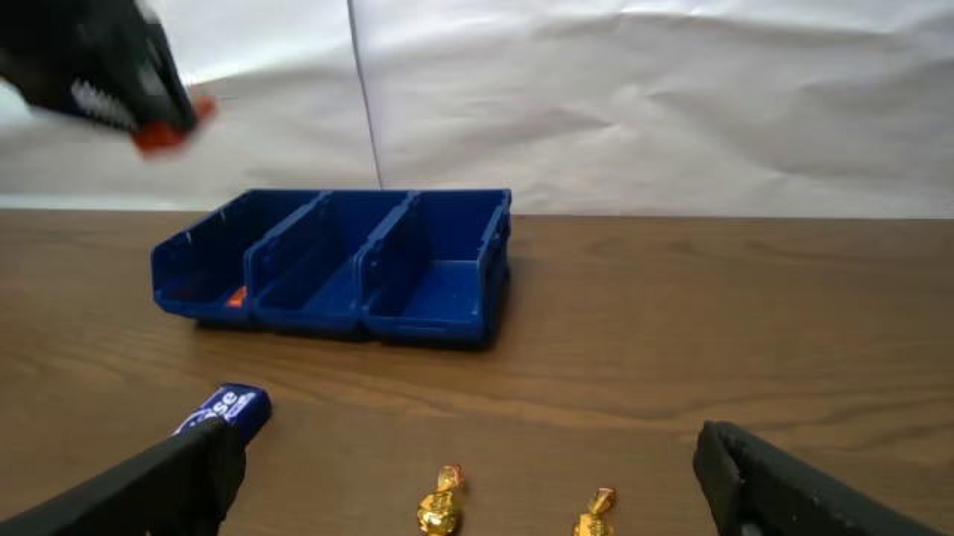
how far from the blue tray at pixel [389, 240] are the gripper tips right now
32.4 cm
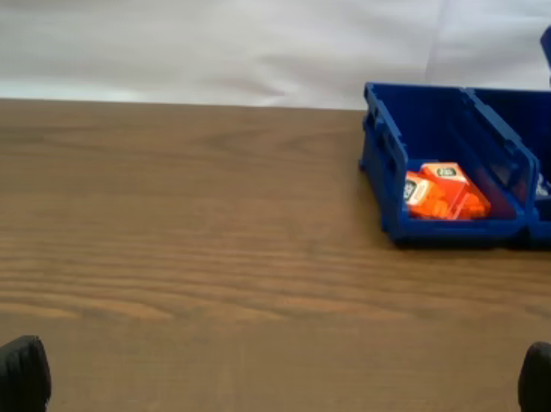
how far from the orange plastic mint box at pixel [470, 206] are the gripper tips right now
33.0 cm
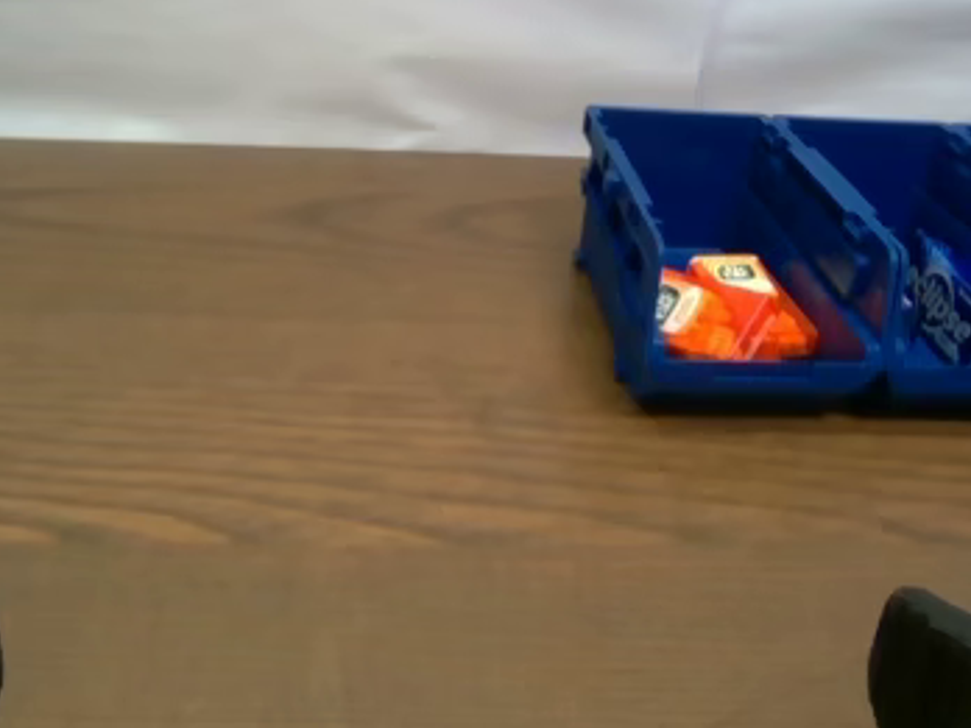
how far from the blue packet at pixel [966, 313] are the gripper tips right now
39.2 cm
